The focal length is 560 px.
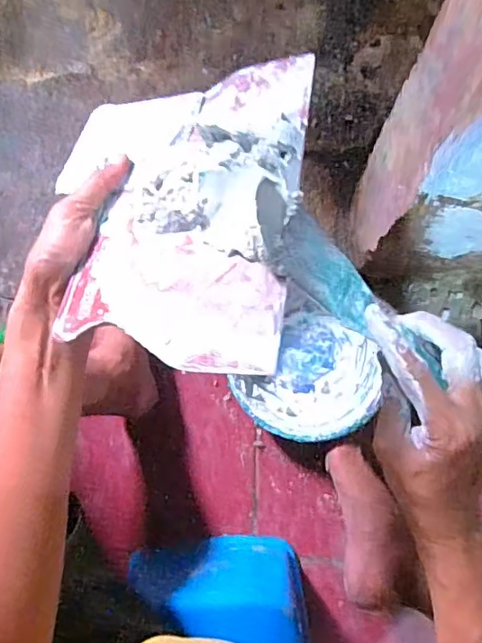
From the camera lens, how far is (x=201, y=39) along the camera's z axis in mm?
877

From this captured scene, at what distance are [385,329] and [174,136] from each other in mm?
186

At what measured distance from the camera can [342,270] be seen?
0.324 m

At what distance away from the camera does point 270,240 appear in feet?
0.935

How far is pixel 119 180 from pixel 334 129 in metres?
0.574

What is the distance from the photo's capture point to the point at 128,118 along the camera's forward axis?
396mm

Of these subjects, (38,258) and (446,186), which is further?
(446,186)

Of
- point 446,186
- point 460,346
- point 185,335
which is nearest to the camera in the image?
point 185,335

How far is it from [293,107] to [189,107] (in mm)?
78

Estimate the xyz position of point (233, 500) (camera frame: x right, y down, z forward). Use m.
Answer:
(-0.009, 0.230, 0.724)

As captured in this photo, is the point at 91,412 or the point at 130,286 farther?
the point at 91,412

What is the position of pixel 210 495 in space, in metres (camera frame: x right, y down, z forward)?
(-0.039, 0.223, 0.723)

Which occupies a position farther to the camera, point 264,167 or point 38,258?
point 38,258

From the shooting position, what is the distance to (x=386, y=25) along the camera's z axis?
0.871 m

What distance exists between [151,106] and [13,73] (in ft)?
1.926

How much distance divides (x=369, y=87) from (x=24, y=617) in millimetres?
820

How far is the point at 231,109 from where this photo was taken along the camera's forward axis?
1.142ft

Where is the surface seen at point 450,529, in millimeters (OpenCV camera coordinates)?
(124, 123, 334)

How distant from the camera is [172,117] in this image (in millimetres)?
373

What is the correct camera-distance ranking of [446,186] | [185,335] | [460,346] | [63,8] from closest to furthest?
[185,335] < [460,346] < [446,186] < [63,8]

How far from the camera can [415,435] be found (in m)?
0.341

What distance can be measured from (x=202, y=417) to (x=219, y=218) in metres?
0.461

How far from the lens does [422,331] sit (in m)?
0.341
